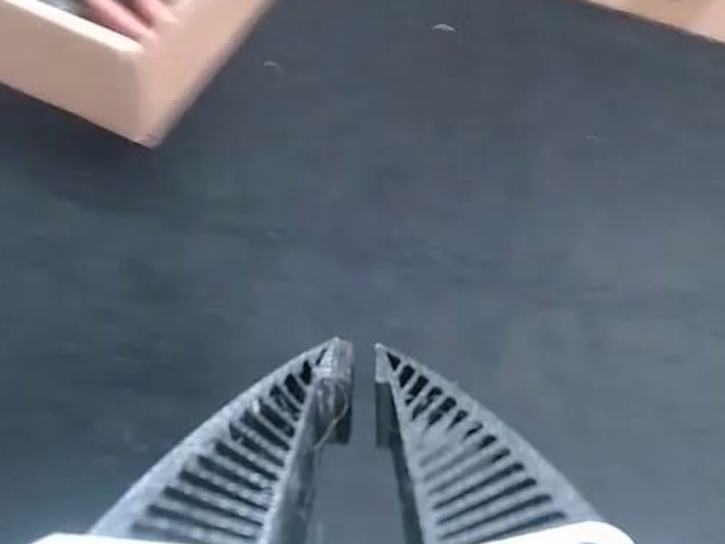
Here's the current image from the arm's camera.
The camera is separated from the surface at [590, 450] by 0.217 m.
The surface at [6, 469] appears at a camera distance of 0.176 m.
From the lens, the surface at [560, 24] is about 0.360 m away.
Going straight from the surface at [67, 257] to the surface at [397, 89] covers 0.160 m.
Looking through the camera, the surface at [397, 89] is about 0.297 m away.
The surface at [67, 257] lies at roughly 0.215 m from the camera.
